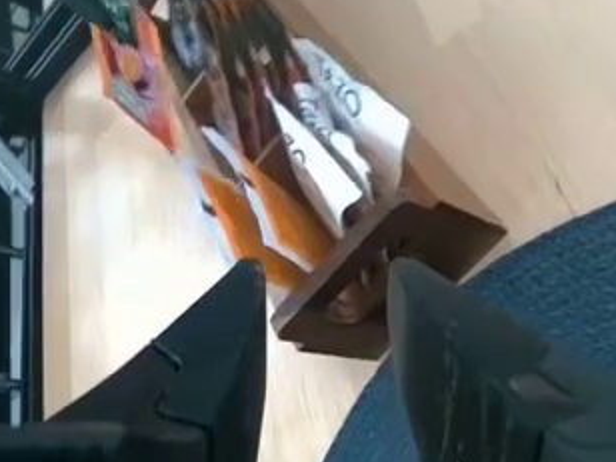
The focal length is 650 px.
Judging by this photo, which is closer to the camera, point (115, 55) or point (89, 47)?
point (115, 55)

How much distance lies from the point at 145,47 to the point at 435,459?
212 millimetres

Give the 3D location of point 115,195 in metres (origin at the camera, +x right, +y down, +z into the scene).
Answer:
(-0.141, -0.027, 0.468)

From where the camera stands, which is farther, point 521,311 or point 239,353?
point 521,311

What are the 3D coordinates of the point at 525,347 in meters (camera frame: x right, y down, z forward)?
(0.025, 0.013, 0.077)

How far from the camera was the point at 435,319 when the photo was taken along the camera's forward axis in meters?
0.086

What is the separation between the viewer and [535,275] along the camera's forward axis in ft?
0.776

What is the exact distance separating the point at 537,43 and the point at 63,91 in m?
0.453

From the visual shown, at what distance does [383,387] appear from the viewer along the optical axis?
0.895 feet

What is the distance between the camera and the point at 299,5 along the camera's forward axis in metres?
0.347

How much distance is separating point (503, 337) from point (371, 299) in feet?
0.530

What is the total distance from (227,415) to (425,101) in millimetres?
240

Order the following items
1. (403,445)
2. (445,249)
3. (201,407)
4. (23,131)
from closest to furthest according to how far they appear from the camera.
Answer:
1. (201,407)
2. (445,249)
3. (403,445)
4. (23,131)

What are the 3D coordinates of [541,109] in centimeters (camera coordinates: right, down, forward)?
(8.8, -4.7, 25.1)

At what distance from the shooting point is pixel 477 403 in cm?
7.5

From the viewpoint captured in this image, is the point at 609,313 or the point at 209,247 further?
the point at 209,247

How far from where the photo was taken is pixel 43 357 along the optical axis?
1.610 feet

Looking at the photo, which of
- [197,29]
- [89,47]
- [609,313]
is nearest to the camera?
[609,313]

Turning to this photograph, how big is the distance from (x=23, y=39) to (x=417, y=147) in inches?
18.89

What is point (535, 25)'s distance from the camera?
0.850 ft

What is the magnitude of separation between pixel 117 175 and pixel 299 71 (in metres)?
0.268

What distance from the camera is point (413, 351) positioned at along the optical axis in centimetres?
9.4

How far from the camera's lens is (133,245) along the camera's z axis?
1.425 ft
